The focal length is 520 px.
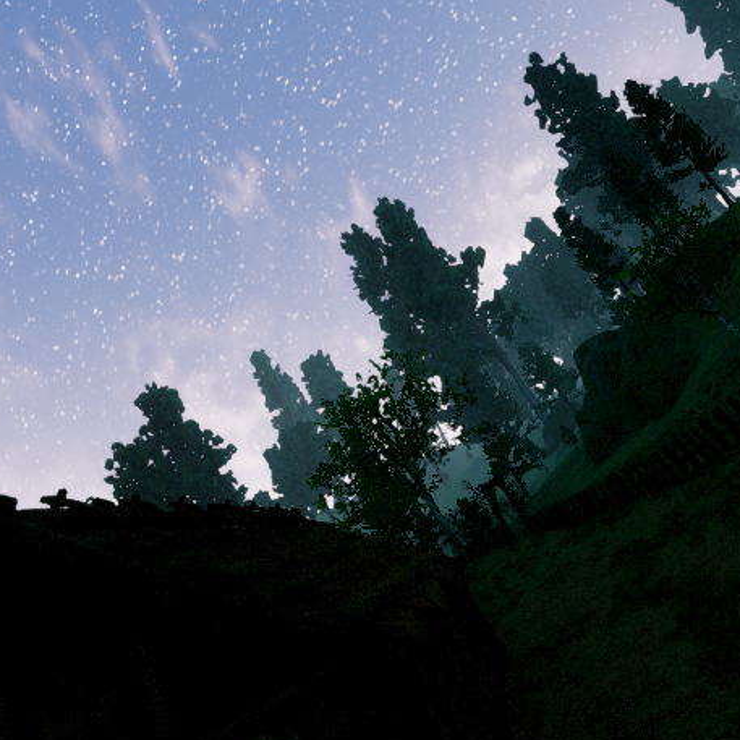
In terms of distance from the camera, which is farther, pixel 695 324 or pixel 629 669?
pixel 695 324

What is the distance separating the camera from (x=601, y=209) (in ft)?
247

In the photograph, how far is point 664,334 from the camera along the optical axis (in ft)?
163

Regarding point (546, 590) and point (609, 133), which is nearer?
point (546, 590)

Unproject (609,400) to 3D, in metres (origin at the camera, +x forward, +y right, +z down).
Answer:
(49.15, 24.00, 3.04)

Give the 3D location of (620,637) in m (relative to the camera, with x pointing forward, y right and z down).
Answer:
(12.09, 6.28, 6.61)

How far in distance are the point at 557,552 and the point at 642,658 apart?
36.1 ft

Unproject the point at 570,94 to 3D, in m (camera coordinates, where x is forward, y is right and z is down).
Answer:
(73.74, 29.52, -39.71)

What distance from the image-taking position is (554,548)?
882 inches

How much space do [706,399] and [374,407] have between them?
21.7 m

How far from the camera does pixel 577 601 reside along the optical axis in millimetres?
16569

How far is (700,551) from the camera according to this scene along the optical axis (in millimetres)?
12886

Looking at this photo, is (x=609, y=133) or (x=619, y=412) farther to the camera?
(x=609, y=133)

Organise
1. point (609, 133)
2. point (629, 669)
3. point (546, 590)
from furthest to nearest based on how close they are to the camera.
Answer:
point (609, 133)
point (546, 590)
point (629, 669)

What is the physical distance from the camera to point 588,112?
238ft

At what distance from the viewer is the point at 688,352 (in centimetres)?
4354

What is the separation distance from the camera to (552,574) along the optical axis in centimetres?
1985

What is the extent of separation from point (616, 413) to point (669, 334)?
11.2 metres

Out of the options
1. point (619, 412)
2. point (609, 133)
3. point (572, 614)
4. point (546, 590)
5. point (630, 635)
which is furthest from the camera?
point (609, 133)

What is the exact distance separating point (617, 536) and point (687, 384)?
2830 cm

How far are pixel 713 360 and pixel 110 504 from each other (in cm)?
4022

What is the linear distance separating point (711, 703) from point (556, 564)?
13273 millimetres

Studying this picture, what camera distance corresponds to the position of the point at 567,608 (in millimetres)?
16770
